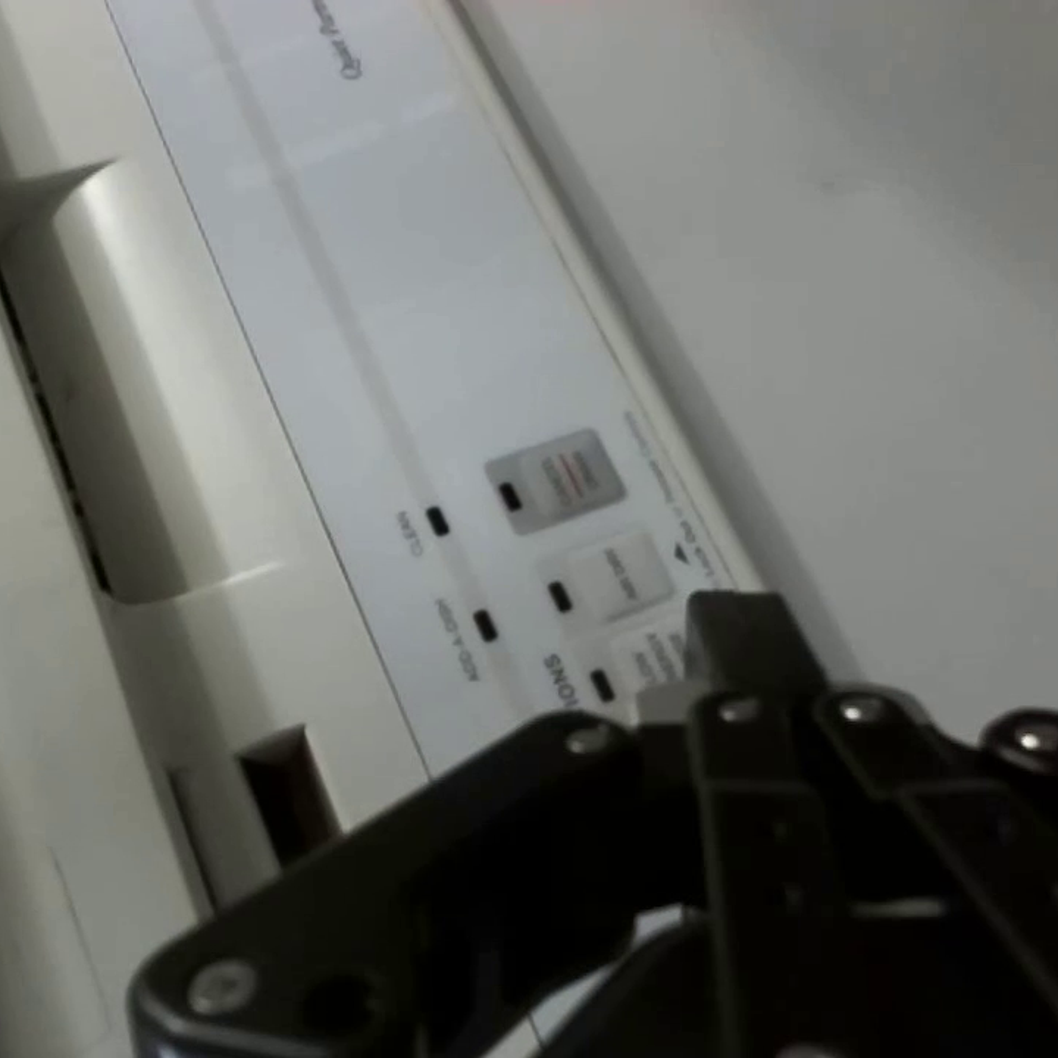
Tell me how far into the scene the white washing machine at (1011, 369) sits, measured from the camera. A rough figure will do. approx. 29cm
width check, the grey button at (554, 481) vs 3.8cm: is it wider no
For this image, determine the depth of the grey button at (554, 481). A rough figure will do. approx. 21cm
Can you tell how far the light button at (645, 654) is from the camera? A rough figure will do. approx. 20cm
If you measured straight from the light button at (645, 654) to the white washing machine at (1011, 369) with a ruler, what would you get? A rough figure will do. approx. 15cm
